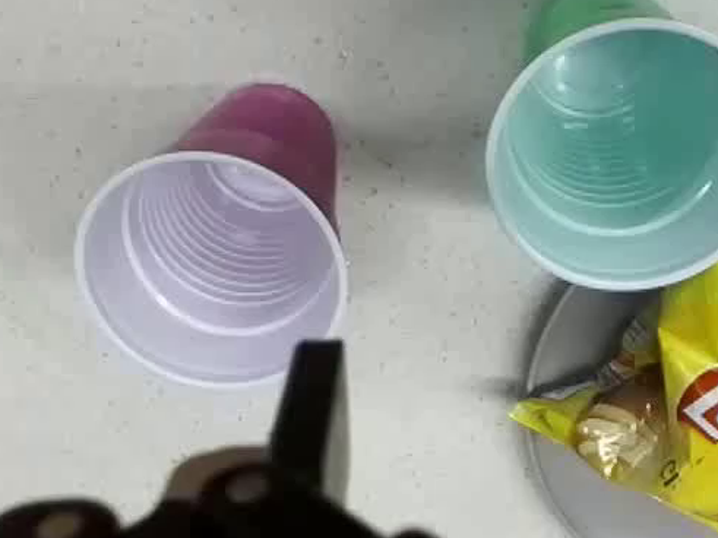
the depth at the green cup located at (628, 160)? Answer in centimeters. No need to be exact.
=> about 41 cm
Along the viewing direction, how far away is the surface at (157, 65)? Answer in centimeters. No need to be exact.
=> about 46 cm
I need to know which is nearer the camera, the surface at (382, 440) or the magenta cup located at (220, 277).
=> the magenta cup located at (220, 277)
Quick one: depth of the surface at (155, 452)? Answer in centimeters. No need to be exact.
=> about 56 cm
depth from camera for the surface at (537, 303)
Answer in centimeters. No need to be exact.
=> about 49 cm
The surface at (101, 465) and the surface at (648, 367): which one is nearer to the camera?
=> the surface at (648, 367)
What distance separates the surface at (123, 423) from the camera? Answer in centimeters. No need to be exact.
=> about 55 cm
